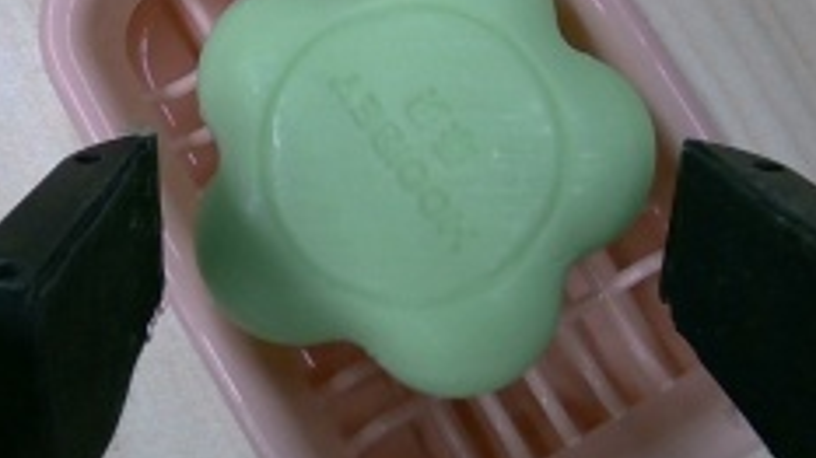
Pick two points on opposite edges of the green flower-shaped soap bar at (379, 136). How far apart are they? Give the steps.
Real size ≈ 5.5 cm
Edges: (217, 26), (567, 265)
Size in the image = √((567 - 217)² + (265 - 26)²) = 424 px
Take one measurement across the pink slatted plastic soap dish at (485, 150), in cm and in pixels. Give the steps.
Real size ≈ 8.3 cm
Edges: (187, 326), (661, 47)
Size in the image = √((661 - 187)² + (326 - 47)²) = 550 px
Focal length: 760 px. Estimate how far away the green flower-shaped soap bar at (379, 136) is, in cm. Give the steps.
Depth = focal length × real size / size in the image = 760 × 5.5 / 424 = 9.9 cm
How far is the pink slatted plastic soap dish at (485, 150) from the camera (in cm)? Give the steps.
Depth = focal length × real size / size in the image = 760 × 8.3 / 550 = 11.5 cm
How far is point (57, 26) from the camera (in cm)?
11.9
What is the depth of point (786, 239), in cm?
7.4
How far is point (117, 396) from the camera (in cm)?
8.1
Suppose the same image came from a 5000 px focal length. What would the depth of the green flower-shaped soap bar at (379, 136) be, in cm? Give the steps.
Depth = focal length × real size / size in the image = 5000 × 5.5 / 424 = 64.9 cm
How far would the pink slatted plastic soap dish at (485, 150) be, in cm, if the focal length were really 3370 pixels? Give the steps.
Depth = focal length × real size / size in the image = 3370 × 8.3 / 550 = 50.9 cm
